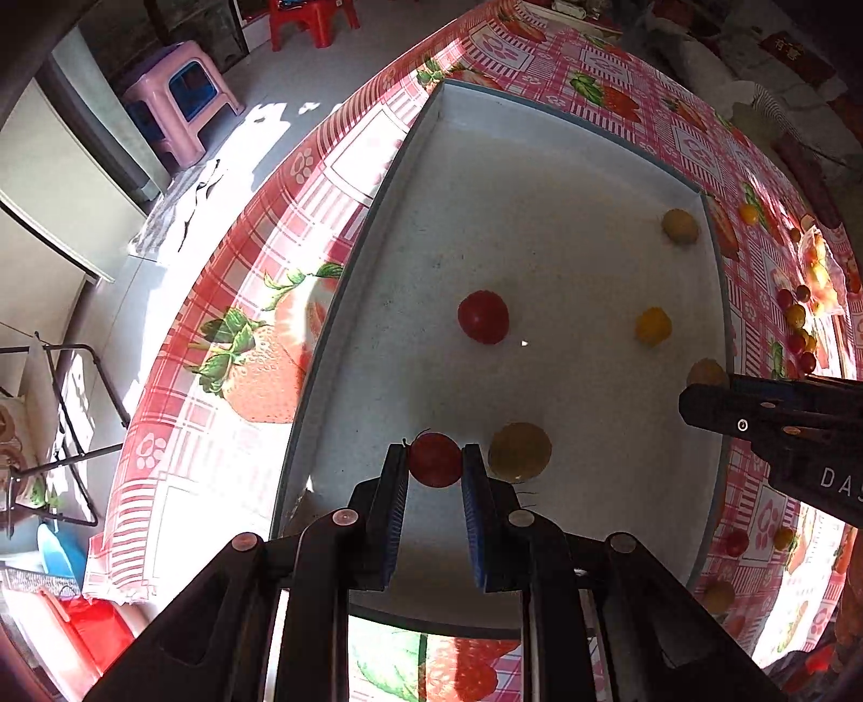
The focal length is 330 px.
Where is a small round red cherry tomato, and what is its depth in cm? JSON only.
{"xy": [435, 460], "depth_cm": 11.4}
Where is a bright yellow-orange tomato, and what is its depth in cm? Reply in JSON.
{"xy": [653, 325], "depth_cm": 15.2}
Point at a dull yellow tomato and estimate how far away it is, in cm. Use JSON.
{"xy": [519, 452], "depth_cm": 12.9}
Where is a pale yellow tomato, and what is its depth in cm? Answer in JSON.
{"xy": [680, 225], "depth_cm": 17.2}
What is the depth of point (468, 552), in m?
0.14
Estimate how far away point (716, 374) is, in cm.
12.2
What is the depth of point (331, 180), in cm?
15.3
